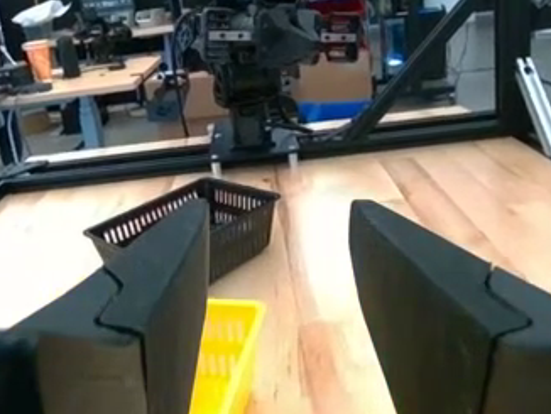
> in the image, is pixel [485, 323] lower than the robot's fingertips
yes
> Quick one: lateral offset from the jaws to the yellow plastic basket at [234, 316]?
1.0cm to the left
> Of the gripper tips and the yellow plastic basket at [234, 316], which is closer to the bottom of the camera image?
the yellow plastic basket at [234, 316]
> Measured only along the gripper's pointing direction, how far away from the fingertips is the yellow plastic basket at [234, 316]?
19.1cm
